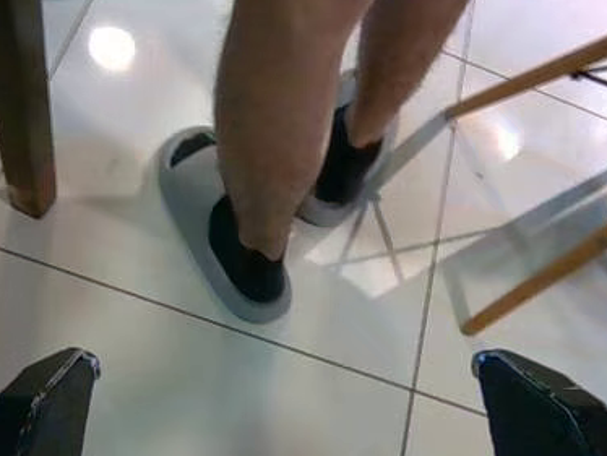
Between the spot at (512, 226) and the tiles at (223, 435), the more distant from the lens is the spot at (512, 226).
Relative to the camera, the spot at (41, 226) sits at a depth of 0.804 metres.
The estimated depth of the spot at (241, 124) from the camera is 0.554 metres.
